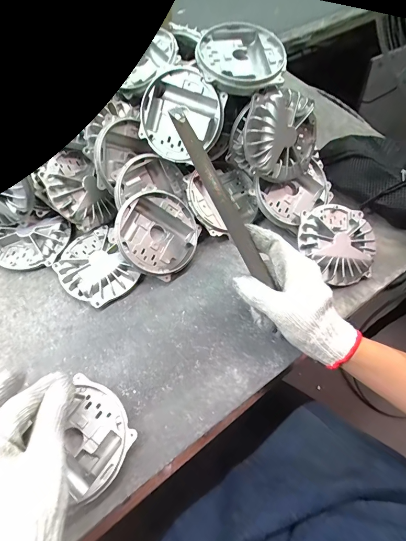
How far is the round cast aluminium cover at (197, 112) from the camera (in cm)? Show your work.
Edges: (181, 65), (181, 163)
Actual size ≈ 12.7 cm
Apparent size = 163 - 65 = 98 px
Focal length ≈ 320 px
Depth = focal length · actual size / apparent size = 320 · 12.7 / 98 = 41.5 cm
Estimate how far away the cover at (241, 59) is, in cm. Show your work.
Edges: (195, 58), (287, 58)
Actual size ≈ 11.3 cm
Apparent size = 287 - 195 = 92 px
Depth = focal length · actual size / apparent size = 320 · 11.3 / 92 = 39.3 cm
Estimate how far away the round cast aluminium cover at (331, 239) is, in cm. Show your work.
Edges: (336, 203), (336, 286)
Actual size ≈ 11.1 cm
Apparent size = 286 - 203 = 83 px
Depth = focal length · actual size / apparent size = 320 · 11.1 / 83 = 42.8 cm
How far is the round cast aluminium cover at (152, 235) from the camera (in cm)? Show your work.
Edges: (163, 190), (163, 280)
Actual size ≈ 11.8 cm
Apparent size = 280 - 190 = 90 px
Depth = focal length · actual size / apparent size = 320 · 11.8 / 90 = 42.0 cm
